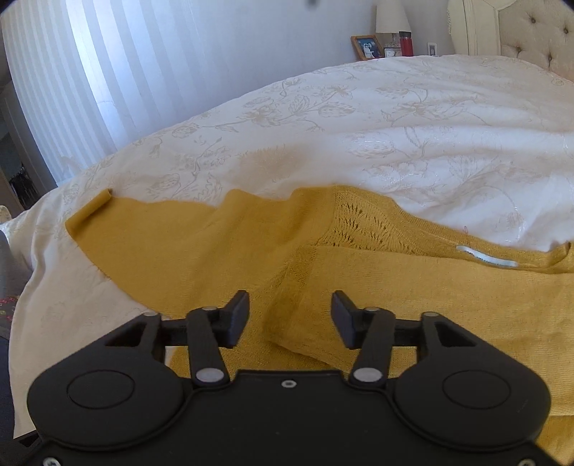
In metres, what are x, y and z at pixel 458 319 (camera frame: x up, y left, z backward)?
(-0.055, -0.108, -0.142)

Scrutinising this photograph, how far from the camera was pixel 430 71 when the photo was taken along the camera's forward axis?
0.52 metres

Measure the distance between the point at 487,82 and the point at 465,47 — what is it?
740 millimetres

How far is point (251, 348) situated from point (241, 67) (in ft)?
4.28

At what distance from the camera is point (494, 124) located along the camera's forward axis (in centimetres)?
29.2

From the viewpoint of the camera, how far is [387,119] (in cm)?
35.4

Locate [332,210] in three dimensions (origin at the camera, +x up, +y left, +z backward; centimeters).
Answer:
(2.1, -3.7, -23.6)

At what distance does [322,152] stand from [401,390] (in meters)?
0.30

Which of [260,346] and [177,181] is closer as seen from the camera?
[260,346]

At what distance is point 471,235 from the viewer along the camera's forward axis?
186mm

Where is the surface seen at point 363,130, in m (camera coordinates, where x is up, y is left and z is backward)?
(0.143, -0.099, -0.337)

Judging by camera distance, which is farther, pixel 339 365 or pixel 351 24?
pixel 351 24

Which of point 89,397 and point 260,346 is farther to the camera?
point 260,346

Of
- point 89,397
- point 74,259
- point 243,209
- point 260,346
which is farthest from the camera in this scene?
point 74,259

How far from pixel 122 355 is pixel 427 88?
59.0cm

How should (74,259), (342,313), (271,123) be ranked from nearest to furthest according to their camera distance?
(342,313)
(74,259)
(271,123)

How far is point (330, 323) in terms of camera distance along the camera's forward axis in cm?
16.3

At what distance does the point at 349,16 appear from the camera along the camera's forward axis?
1143 millimetres

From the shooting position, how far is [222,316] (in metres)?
0.10

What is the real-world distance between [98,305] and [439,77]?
2.474ft

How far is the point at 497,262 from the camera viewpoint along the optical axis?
0.529 ft

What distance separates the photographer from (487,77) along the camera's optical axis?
485 millimetres

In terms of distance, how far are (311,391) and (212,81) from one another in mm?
1328
